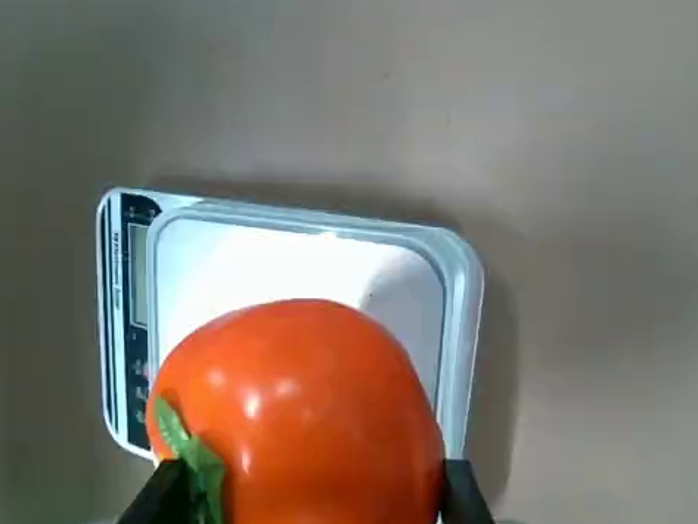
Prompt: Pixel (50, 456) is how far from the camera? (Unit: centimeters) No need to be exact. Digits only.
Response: 38

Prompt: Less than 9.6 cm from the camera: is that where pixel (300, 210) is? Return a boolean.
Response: False

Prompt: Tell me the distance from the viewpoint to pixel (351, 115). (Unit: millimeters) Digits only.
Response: 245

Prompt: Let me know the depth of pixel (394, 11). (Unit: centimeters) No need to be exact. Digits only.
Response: 23

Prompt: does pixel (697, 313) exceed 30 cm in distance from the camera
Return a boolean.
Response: False

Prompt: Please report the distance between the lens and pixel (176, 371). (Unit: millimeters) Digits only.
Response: 144

